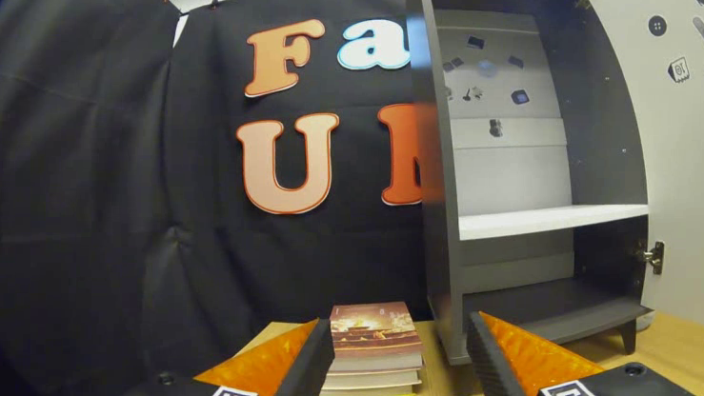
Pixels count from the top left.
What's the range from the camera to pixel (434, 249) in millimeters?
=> about 481 millimetres
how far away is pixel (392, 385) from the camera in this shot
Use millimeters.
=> about 443 millimetres
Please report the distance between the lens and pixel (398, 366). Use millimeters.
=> about 440 millimetres
